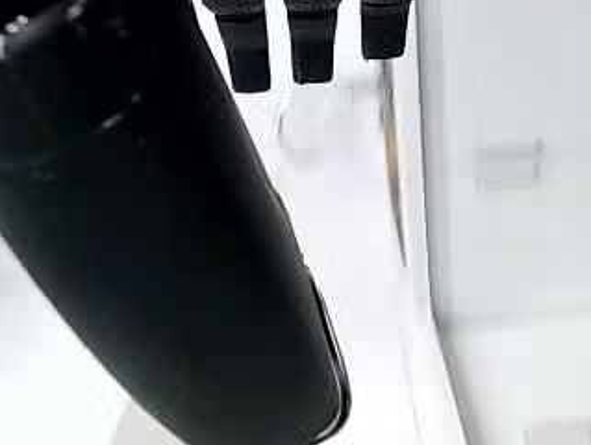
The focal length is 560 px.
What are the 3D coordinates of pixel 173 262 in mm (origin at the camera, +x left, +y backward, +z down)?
(14, -63, 4)

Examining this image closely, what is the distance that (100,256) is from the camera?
60mm

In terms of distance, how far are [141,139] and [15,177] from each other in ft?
0.042

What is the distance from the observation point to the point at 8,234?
6.0 centimetres

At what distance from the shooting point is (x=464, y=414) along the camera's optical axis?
4.064 feet

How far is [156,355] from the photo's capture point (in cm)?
7.1

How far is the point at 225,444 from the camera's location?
89 mm

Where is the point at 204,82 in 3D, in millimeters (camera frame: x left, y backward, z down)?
(10, -59, -15)

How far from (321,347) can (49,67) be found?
5.7cm

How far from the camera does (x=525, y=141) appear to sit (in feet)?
3.993

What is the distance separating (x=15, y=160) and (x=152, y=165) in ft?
0.042

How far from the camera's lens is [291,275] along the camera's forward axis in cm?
7.4

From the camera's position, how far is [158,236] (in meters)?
0.060

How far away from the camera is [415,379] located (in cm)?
128.5

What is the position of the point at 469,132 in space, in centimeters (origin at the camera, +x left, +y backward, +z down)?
(-37.6, -121.7, -19.9)

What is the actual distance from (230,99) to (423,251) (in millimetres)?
1294

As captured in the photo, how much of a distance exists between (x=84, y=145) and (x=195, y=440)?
5.5 centimetres

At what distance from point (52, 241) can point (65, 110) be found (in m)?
0.016
